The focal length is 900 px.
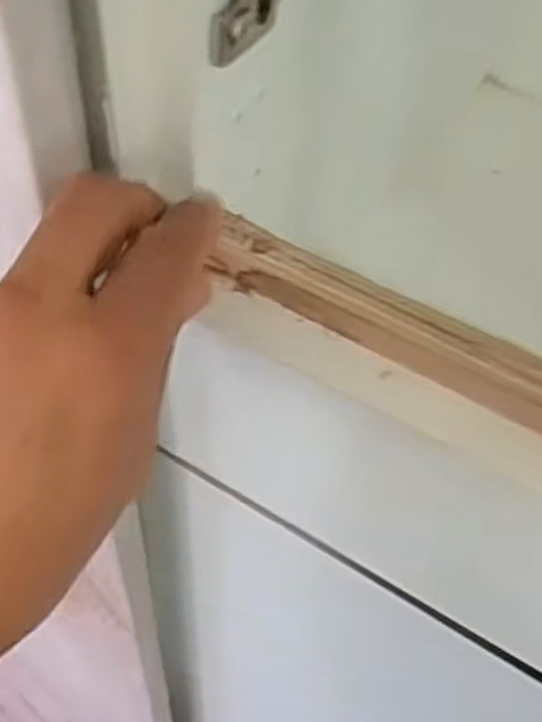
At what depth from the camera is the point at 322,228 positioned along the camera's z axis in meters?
0.438

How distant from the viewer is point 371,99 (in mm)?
419

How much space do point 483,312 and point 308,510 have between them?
0.472 feet

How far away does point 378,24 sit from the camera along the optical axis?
15.39 inches

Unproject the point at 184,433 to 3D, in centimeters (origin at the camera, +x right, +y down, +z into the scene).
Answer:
(-3.8, 3.3, 38.9)

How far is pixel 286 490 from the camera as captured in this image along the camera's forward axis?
14.93 inches

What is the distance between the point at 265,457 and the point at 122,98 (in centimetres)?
15.3

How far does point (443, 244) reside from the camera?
48.2 centimetres

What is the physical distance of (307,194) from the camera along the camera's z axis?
404 mm

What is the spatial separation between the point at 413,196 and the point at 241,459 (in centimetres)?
18.8

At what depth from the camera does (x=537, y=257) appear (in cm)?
48.3

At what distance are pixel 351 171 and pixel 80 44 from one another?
18.5cm

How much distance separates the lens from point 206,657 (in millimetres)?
1351

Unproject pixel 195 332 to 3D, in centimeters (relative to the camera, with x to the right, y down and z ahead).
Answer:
(-2.8, -0.9, 33.2)

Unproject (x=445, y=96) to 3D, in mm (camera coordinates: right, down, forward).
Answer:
(88, -134, 508)

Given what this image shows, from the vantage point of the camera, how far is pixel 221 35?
0.285 meters

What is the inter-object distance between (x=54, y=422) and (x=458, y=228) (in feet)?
1.053
